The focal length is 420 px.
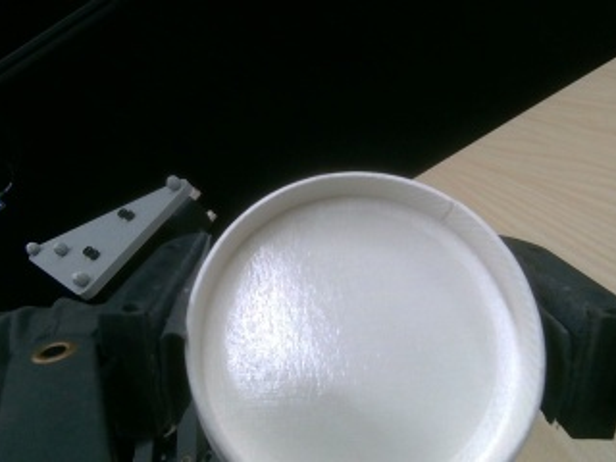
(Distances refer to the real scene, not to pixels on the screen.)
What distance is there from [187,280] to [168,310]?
0.035 ft

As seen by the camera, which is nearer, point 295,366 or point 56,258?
point 295,366

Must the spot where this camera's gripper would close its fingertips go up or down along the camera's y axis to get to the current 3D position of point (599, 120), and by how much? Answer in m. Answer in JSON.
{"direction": "up", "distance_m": 0.118}

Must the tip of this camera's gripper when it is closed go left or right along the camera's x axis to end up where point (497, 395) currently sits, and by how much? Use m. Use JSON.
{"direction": "right", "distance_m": 0.026}

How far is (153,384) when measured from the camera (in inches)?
2.75

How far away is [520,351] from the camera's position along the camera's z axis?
7.7 cm

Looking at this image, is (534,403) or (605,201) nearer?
(534,403)

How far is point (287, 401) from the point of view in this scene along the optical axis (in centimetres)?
7.6

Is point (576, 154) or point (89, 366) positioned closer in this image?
point (89, 366)

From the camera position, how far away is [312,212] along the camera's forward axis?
9.4cm

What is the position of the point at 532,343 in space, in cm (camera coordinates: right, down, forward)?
(4.1, 2.1, 7.6)

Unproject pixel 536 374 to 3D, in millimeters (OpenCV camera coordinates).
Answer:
(40, 25, 73)

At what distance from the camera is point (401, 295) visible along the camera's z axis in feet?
0.28

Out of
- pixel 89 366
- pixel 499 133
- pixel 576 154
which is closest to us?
pixel 89 366

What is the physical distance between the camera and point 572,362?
0.07 meters

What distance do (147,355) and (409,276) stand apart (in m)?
0.05

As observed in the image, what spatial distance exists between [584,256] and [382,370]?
292 mm

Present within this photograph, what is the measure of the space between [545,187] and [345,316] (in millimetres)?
368

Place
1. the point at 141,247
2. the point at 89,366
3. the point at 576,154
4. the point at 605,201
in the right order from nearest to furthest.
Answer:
1. the point at 89,366
2. the point at 141,247
3. the point at 605,201
4. the point at 576,154

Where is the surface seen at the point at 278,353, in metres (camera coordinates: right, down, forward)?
(-0.006, 0.023, 0.080)

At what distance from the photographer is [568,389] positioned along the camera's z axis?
0.07 m

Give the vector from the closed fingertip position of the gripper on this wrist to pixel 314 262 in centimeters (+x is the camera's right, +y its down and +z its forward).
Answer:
(-0.7, 0.0, -2.3)

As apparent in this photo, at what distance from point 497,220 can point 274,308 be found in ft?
1.13

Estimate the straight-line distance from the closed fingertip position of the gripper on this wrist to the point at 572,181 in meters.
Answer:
0.35

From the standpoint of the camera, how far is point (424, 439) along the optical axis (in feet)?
0.24

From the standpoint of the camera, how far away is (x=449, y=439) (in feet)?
0.24
